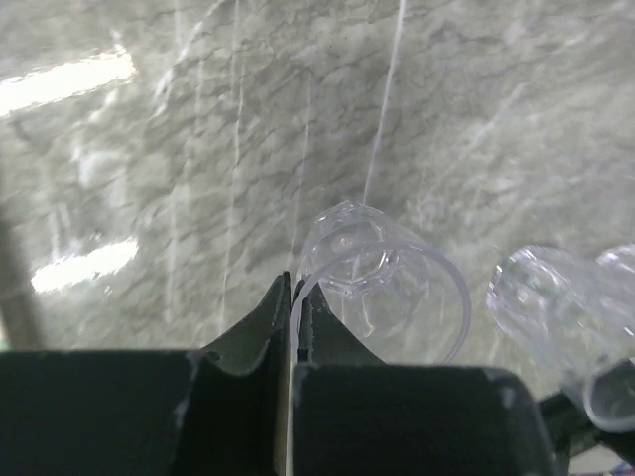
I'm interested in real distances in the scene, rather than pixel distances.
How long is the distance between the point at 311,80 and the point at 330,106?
1.6 cm

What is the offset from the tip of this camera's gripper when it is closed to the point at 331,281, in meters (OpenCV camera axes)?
(0.015, 0.006, 0.079)

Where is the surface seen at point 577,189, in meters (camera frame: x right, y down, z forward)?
(0.178, -0.035, 0.262)

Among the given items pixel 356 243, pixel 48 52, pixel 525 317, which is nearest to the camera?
pixel 48 52

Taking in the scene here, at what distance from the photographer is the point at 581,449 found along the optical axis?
0.360 metres

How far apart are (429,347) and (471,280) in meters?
0.057

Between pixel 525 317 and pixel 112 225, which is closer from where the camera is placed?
pixel 112 225

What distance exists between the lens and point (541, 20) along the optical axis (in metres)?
0.212

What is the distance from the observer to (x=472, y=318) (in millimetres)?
277

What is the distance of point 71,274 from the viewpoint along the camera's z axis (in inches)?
7.59

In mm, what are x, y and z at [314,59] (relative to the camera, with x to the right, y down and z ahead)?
(-1, -88, 188)

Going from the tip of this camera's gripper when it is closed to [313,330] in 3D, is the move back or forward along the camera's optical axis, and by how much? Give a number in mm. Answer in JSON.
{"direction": "back", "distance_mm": 58}

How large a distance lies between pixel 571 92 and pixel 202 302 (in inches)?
9.95

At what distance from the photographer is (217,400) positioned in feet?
0.146

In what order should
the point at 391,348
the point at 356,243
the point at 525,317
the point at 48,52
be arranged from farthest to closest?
1. the point at 525,317
2. the point at 391,348
3. the point at 356,243
4. the point at 48,52

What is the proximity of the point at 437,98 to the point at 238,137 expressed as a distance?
0.110 metres

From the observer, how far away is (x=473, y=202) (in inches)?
9.55

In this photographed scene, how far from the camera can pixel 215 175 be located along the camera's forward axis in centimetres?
19.5

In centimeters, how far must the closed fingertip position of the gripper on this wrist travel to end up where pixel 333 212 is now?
7.9

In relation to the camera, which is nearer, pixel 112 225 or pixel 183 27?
pixel 183 27

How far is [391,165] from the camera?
218 millimetres

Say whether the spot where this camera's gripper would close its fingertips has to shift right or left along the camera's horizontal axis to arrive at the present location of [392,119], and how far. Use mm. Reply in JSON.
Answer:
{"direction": "right", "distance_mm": 47}

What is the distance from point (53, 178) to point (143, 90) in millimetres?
58

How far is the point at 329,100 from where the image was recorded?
0.647 feet

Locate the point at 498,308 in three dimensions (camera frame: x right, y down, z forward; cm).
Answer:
(13.3, 5.0, 28.1)

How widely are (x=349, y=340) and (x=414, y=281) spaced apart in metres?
0.171
